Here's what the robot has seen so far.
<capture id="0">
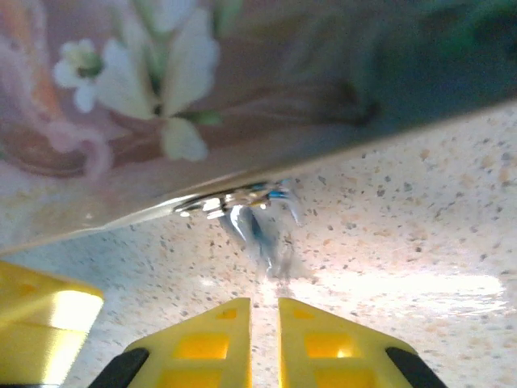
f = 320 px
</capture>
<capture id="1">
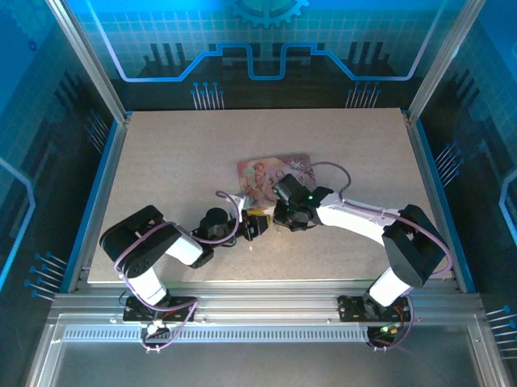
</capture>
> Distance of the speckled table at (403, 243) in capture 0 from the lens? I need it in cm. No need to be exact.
Roughly 13 centimetres from the viewpoint.
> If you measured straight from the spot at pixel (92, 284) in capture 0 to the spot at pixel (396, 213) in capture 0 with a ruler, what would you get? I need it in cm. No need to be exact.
Looks like 18 centimetres.
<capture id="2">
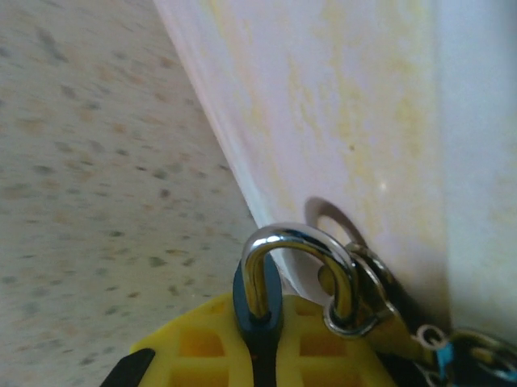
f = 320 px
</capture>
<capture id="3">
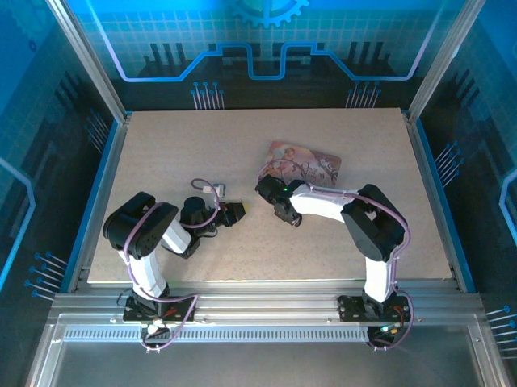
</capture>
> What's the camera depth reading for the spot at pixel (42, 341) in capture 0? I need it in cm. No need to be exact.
10 centimetres.
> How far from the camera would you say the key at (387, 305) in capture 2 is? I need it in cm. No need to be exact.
Maybe 6 centimetres.
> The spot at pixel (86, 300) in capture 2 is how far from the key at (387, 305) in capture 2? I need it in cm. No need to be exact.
It's about 8 centimetres.
